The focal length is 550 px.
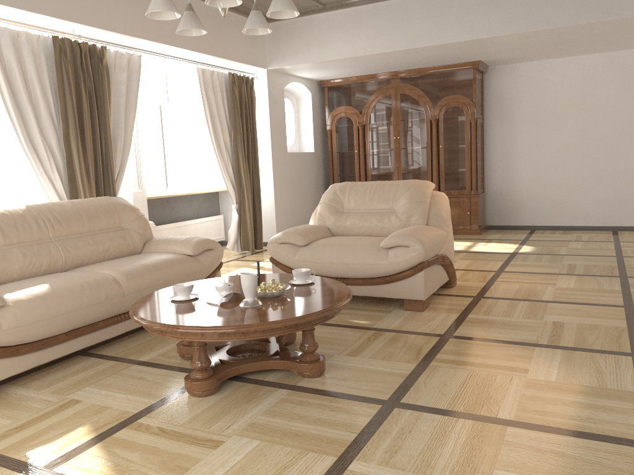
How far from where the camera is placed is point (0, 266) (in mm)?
3213

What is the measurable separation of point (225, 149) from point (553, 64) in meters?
4.49

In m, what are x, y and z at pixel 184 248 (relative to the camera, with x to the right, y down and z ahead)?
(-0.98, 0.08, 4.05)

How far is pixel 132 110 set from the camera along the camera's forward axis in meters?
5.23

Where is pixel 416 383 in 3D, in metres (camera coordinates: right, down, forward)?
(0.48, 0.70, 2.64)

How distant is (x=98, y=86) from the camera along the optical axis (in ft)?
15.8

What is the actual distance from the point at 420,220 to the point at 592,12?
2.92m

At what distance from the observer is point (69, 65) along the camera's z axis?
4.51 meters

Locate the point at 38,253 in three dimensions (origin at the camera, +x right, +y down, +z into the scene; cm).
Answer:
(-175, 10, 345)

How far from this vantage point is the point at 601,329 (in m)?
3.30

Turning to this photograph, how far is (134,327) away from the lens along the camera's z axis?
3513mm

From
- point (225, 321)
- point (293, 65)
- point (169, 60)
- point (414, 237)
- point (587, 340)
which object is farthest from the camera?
point (293, 65)

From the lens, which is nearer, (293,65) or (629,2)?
(629,2)

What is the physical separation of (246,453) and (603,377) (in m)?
1.71

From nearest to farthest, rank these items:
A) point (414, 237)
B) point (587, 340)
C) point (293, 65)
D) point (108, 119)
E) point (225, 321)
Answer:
point (225, 321) → point (587, 340) → point (414, 237) → point (108, 119) → point (293, 65)

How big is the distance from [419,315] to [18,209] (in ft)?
9.00

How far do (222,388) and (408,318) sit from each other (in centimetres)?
150

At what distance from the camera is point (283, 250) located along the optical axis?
4.28 metres

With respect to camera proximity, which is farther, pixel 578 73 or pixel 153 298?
pixel 578 73

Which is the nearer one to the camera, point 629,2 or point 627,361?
point 627,361

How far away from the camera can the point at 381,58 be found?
667 centimetres

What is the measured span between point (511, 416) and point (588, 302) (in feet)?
6.56

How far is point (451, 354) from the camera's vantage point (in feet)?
9.88
